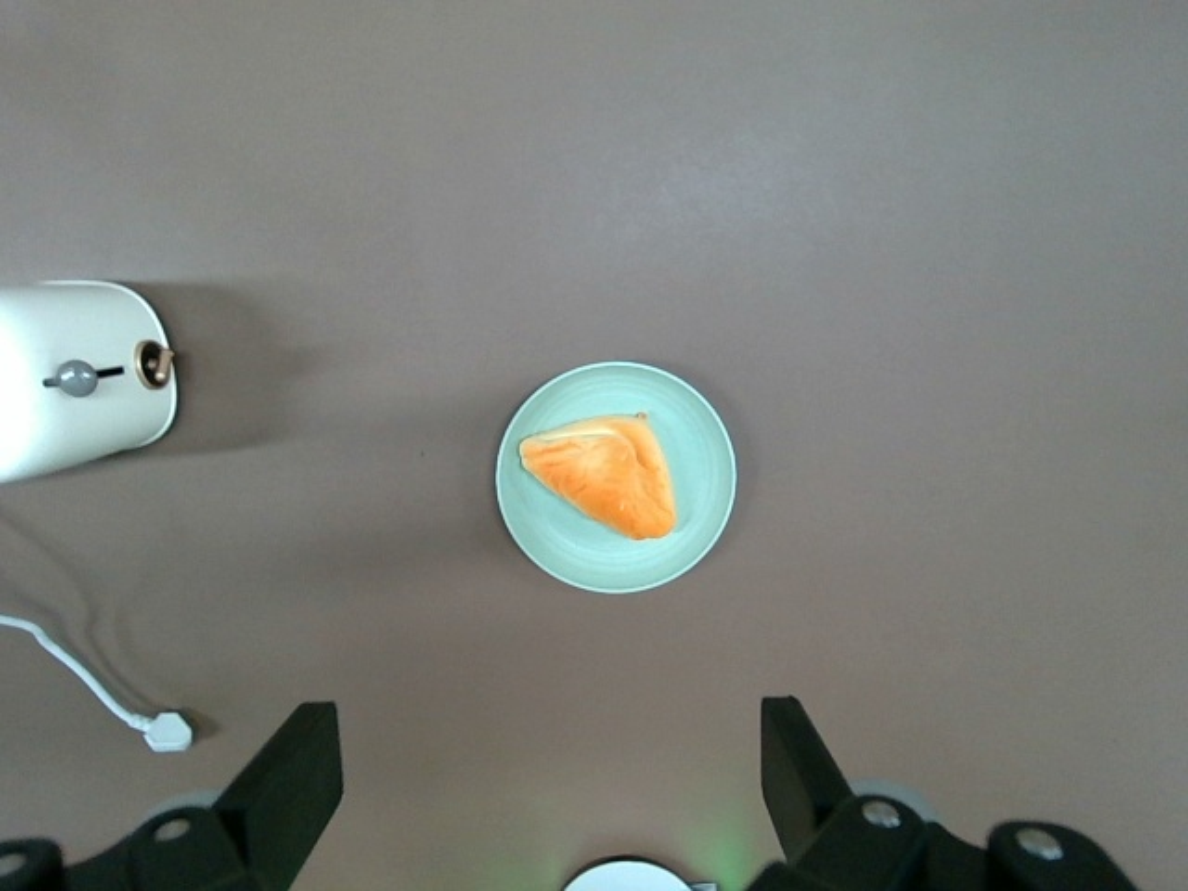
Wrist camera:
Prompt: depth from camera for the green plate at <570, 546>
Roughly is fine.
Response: Its depth is about 0.62 m.

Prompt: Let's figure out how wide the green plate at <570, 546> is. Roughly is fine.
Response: 0.20 m

